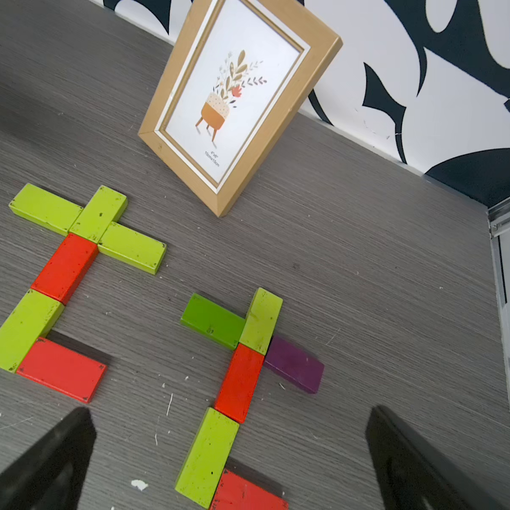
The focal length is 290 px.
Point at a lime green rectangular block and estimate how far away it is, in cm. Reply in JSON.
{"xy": [39, 206], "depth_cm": 28.4}
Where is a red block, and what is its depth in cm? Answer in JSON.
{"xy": [53, 365], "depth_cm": 23.1}
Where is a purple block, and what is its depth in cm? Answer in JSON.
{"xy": [289, 360], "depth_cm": 27.9}
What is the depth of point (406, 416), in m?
0.296
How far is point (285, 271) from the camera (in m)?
0.332
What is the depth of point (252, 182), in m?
0.374
